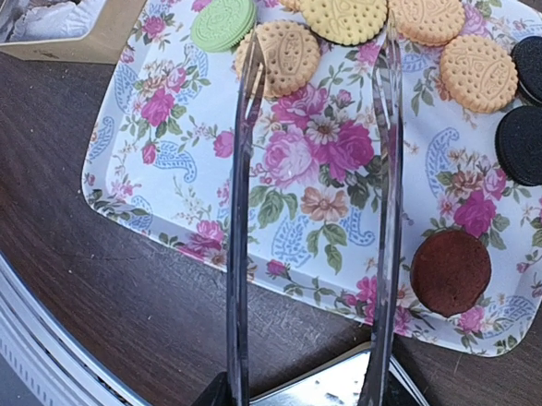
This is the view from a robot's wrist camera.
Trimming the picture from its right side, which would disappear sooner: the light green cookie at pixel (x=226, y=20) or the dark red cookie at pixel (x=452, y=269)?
the dark red cookie
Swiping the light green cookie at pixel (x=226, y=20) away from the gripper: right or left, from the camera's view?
left
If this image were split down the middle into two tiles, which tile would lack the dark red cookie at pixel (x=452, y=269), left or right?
left
